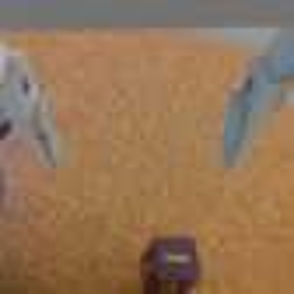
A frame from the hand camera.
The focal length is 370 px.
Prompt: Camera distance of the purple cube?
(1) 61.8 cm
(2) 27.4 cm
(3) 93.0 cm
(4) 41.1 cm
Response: (2) 27.4 cm

